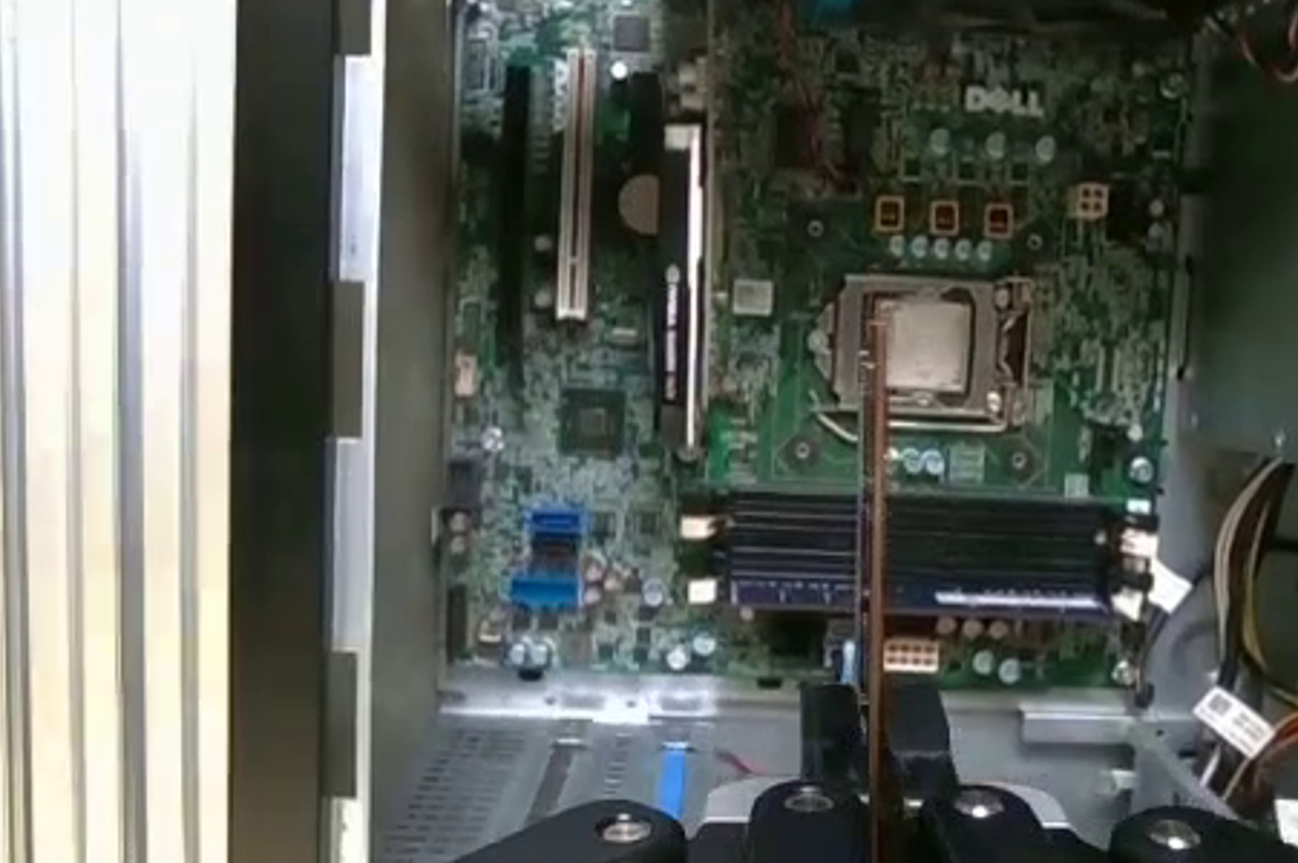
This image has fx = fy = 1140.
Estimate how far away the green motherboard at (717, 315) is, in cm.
38.8
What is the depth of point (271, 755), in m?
0.23
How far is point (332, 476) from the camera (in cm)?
23.2
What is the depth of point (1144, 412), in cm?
39.5
